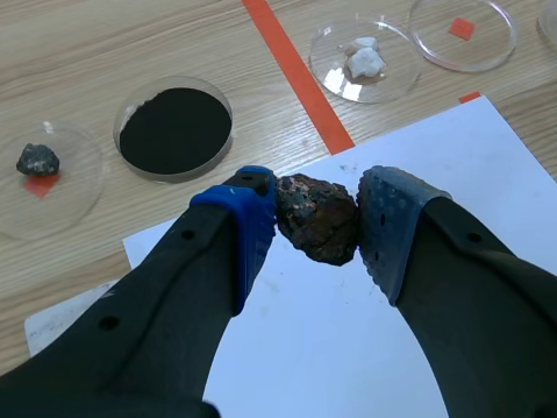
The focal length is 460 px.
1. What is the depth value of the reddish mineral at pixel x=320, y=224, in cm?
about 15.1cm
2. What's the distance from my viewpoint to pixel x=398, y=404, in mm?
about 264mm
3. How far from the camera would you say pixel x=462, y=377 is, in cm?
about 10.1cm
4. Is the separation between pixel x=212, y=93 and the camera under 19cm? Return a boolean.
false
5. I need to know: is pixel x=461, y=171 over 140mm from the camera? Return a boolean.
true
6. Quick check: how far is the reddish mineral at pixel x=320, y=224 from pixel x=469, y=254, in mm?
about 59mm
